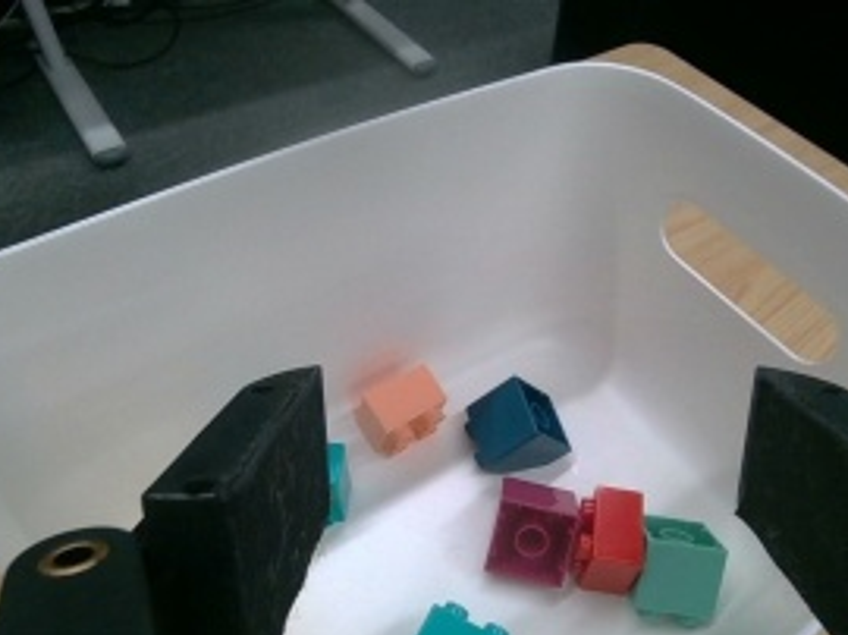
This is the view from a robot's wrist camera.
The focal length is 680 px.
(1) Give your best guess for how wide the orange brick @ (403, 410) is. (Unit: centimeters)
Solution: I'd estimate 4.0 centimeters.
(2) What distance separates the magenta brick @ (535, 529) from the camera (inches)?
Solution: That's 10.6 inches.
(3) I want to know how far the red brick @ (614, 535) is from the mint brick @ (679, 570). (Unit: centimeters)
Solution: Best guess: 2.8 centimeters.
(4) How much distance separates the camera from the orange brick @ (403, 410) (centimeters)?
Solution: Roughly 28.7 centimeters.
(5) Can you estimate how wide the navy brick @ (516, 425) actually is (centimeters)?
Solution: roughly 3.8 centimeters
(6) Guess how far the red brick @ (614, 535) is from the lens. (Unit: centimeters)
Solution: Estimated at 26.1 centimeters.
